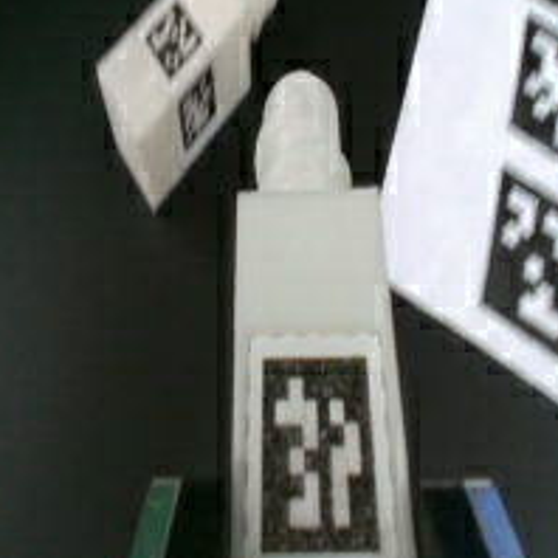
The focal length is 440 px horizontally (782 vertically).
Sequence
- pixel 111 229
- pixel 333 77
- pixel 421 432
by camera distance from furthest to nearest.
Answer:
pixel 333 77, pixel 111 229, pixel 421 432

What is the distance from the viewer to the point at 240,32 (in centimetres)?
21.4

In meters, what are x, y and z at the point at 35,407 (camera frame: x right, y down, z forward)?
(-0.104, 0.031, 0.193)

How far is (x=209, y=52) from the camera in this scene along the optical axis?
0.204m

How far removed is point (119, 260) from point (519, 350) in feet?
0.605

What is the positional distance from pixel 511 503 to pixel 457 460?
23 mm

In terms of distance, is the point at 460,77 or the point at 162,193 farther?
the point at 460,77

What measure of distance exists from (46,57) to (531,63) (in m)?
0.263

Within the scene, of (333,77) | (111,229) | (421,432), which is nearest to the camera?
(421,432)

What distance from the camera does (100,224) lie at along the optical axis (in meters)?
0.215

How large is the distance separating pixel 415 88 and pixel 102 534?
0.630 feet

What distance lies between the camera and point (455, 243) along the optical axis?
212 mm

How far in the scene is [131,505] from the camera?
182mm

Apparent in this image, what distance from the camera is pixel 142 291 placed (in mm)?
206

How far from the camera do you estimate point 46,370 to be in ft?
0.645

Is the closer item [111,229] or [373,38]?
[111,229]

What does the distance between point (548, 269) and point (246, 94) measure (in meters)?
0.156

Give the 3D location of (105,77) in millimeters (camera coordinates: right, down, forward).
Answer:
(-75, -49, 196)

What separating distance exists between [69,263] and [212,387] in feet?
0.251

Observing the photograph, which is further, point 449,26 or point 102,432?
point 449,26

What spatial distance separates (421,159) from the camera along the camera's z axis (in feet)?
0.737

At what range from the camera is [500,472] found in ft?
0.607

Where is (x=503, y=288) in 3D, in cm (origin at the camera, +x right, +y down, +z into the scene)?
(10.4, 0.3, 20.6)
